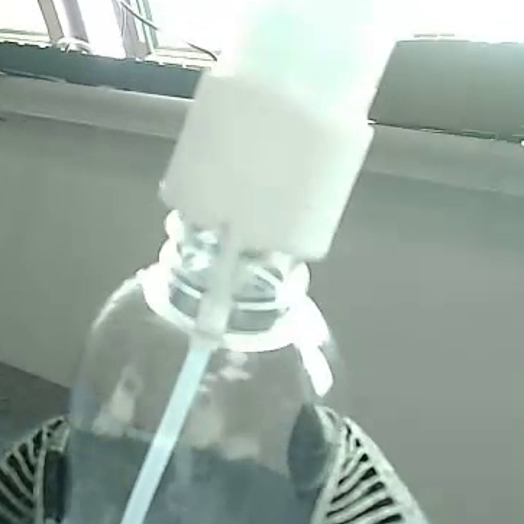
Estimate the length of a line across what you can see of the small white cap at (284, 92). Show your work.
Physical size ≈ 2.4 cm
Opposite edges: (216, 67), (367, 123)
Apparent size = sqrt((367 - 216)^2 + (123 - 67)^2) = 161 px
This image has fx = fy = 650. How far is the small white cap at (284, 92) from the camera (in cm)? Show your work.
Depth = focal length * physical size / apparent size = 650 * 2.4 / 161 = 9.7 cm
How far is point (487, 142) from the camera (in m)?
0.411
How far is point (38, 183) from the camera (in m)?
0.622
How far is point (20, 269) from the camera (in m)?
0.652
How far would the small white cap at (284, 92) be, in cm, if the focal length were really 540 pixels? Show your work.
Depth = focal length * physical size / apparent size = 540 * 2.4 / 161 = 8.0 cm
